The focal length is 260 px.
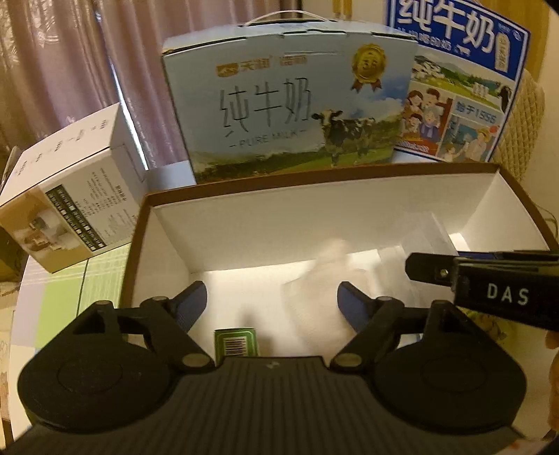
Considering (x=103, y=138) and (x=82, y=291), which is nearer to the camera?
(x=103, y=138)

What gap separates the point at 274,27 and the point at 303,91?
0.073m

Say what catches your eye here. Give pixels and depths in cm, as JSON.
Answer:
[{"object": "green packet", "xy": [236, 341], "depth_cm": 16.7}, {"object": "white appliance box", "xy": [70, 207], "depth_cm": 21.5}, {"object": "open brown box", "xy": [314, 177], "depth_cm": 18.8}, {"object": "checked counter", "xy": [63, 301], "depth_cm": 23.8}]

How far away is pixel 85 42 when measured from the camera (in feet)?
2.123

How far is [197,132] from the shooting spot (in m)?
0.229

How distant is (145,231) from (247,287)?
0.121 metres

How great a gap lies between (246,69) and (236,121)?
52mm

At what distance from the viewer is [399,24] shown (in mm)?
242

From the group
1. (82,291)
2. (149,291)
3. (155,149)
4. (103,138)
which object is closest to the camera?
(149,291)

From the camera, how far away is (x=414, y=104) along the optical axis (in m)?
0.323

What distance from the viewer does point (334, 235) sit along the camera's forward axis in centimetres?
23.9

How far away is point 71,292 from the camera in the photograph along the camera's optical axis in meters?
0.247

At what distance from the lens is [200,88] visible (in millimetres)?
198

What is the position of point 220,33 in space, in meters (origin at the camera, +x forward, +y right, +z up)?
(0.196, -0.051, 0.179)

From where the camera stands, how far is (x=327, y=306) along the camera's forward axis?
238 millimetres

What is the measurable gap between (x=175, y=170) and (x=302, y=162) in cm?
20.3

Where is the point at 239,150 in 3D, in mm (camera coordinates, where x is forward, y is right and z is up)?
(260, -36, 74)

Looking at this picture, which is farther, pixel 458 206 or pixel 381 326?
pixel 458 206
